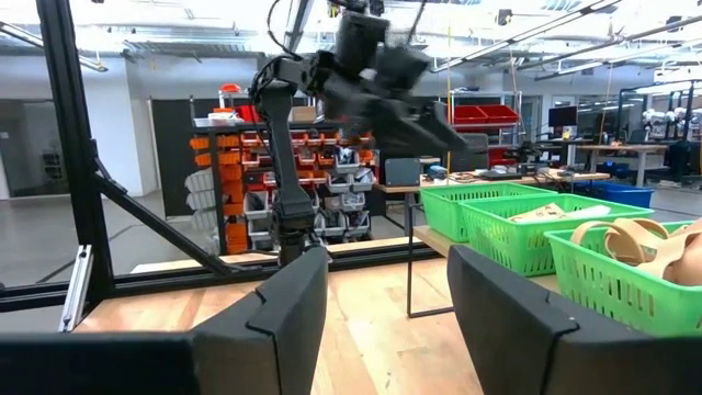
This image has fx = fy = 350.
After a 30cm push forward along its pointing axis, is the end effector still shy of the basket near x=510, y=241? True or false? False.
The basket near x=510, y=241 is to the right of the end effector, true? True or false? True.
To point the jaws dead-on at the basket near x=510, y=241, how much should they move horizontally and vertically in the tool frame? Right 13.6cm and down 9.9cm.
